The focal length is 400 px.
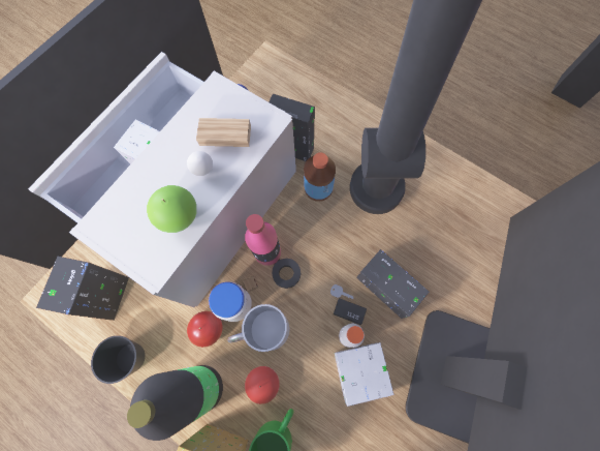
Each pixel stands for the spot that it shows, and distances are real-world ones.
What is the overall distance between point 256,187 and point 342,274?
27.7 centimetres

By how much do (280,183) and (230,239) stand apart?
176 mm

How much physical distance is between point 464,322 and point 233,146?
0.59m

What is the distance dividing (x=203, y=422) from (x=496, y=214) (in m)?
0.76

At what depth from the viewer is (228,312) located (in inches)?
30.37

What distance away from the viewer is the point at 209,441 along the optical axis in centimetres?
71.2

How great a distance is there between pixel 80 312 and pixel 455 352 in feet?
2.37

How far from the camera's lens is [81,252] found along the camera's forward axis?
0.91 meters

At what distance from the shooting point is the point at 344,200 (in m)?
0.93

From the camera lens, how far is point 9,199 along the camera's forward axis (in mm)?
1021

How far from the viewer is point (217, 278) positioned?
0.89 metres

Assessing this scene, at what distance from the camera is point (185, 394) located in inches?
23.75

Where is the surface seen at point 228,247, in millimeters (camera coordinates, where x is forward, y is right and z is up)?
(834, -146, -44)

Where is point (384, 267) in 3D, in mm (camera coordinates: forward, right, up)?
(812, 172, -83)

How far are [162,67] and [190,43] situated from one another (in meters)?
0.48

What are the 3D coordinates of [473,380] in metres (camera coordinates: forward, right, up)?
(0.665, 0.283, -0.249)

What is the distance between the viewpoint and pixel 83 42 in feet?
3.00

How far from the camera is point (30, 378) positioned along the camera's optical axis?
4.732ft
